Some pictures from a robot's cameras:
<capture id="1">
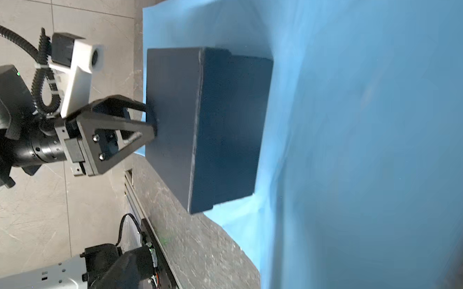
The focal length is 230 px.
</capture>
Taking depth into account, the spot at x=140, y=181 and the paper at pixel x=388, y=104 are 58.2 centimeters apart.
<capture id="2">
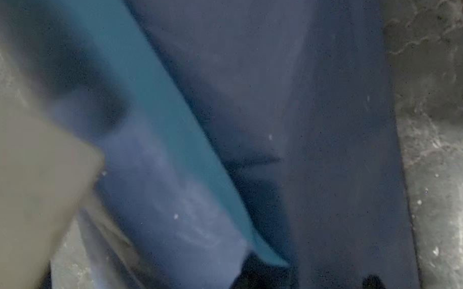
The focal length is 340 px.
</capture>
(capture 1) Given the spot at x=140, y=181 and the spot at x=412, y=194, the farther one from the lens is the spot at x=140, y=181.
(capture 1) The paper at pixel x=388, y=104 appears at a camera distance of 14.7 centimeters.
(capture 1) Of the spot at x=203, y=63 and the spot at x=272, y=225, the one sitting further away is the spot at x=272, y=225.
